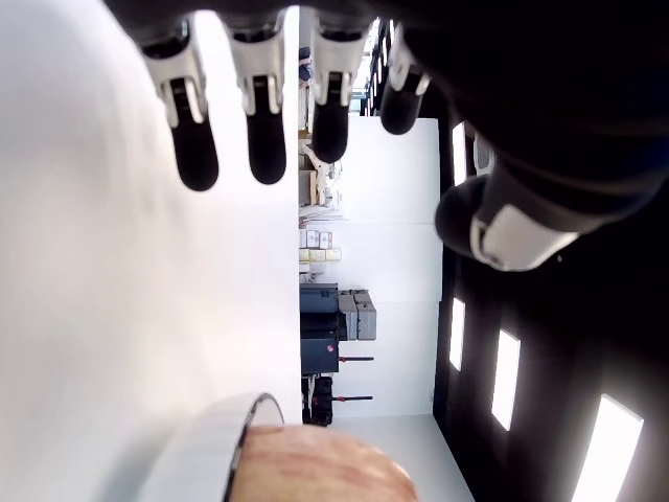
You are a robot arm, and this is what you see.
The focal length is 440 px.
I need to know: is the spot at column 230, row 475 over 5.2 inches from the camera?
no
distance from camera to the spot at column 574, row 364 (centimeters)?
244.0
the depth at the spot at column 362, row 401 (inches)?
179.2
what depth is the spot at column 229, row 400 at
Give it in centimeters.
12.1
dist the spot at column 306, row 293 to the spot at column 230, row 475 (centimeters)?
418.8
